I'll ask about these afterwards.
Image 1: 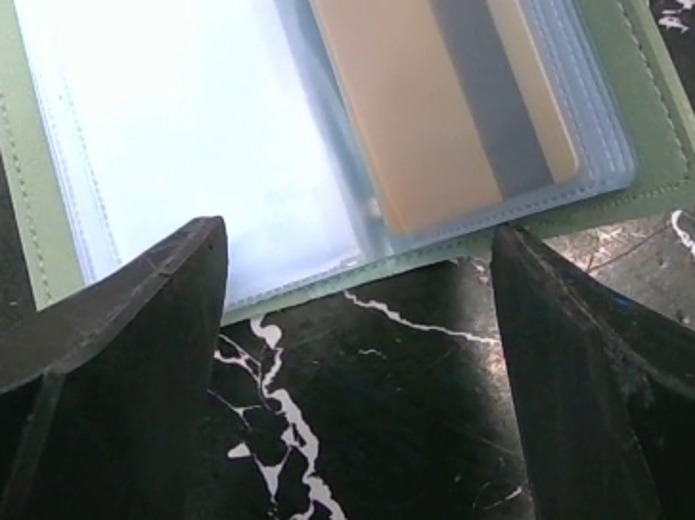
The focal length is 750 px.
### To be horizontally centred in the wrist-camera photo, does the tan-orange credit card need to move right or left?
left

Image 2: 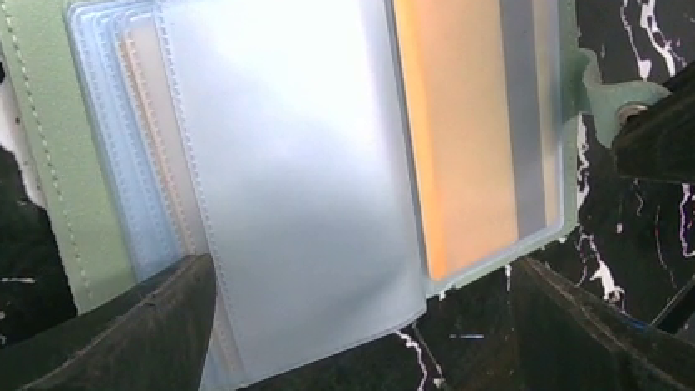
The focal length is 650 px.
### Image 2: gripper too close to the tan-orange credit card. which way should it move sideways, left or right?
left

